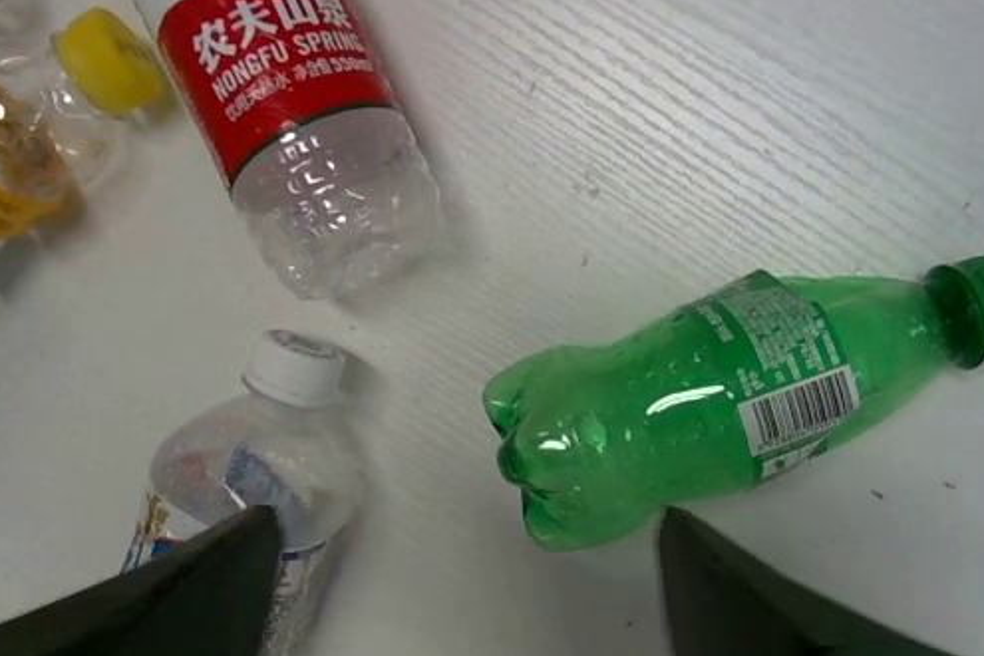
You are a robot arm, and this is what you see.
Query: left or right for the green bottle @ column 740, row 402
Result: Pretty sure it's right.
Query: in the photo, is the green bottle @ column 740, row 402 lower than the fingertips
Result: No.
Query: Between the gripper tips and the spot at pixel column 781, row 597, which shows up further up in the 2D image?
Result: In the 2D image, the gripper tips appear further up.
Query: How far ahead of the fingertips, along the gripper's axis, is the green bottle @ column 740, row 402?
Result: That'd be 57 mm.
